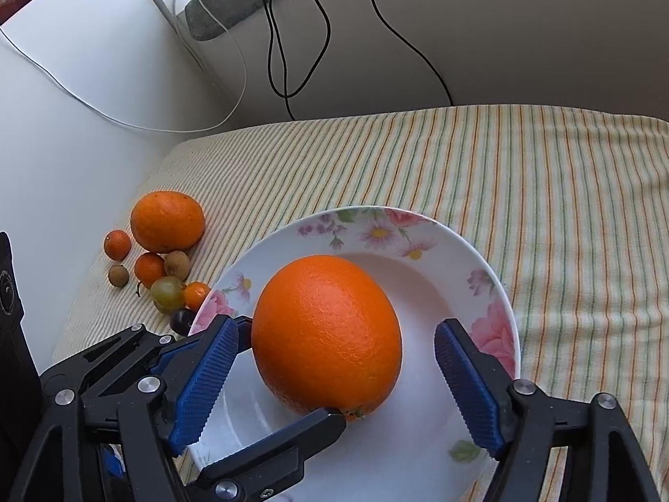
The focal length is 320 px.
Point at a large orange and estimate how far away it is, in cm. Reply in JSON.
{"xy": [324, 330], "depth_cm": 10.8}
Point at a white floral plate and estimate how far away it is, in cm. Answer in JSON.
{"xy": [398, 465], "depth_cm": 10.8}
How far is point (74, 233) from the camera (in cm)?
35.5
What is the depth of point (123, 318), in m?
0.269
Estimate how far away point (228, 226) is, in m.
0.277
